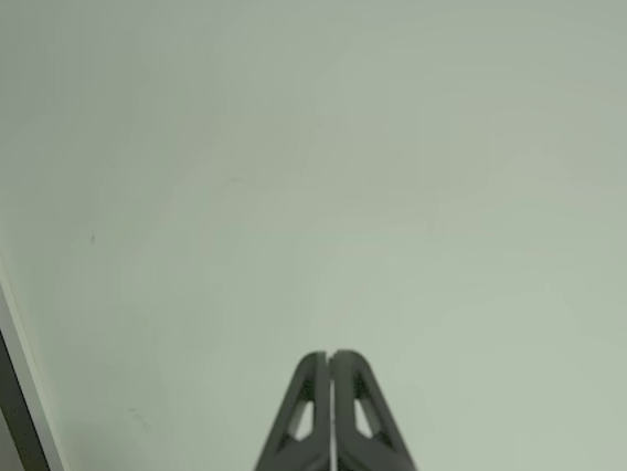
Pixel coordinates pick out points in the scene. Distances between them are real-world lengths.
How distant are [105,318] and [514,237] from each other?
546mm

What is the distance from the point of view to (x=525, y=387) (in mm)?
739

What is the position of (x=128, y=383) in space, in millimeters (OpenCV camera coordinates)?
(-271, 215, 764)

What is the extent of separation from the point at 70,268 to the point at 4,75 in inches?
9.15

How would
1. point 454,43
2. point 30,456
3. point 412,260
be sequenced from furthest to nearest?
1. point 30,456
2. point 412,260
3. point 454,43

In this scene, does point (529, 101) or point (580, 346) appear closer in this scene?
point (529, 101)

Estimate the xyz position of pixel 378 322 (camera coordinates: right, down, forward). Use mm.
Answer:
(87, 116, 711)

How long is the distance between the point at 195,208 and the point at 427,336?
345 millimetres

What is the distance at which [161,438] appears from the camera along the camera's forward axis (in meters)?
0.803

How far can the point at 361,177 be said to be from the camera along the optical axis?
2.104 feet

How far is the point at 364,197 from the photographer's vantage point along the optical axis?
650mm

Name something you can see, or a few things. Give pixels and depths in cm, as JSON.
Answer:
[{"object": "wall", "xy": [605, 180], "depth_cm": 63.0}]

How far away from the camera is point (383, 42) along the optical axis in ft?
1.938

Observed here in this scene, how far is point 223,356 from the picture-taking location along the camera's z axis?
0.741 meters

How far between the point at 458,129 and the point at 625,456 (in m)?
0.579

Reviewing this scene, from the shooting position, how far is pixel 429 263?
67.7 centimetres

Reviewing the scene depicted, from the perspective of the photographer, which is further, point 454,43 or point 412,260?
point 412,260

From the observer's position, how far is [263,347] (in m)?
0.733
